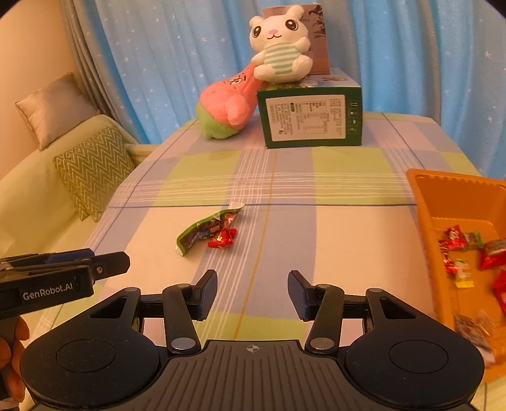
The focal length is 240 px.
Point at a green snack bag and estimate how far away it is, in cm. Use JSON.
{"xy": [208, 227], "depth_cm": 32.3}
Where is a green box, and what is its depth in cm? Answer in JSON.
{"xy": [317, 110], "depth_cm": 41.4}
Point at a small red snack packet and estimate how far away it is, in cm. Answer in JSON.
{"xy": [454, 233], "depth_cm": 23.1}
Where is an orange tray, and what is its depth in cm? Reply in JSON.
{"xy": [448, 199], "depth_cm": 25.6}
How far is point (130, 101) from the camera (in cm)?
115.1
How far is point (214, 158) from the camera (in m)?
0.506
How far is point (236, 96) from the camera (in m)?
0.496
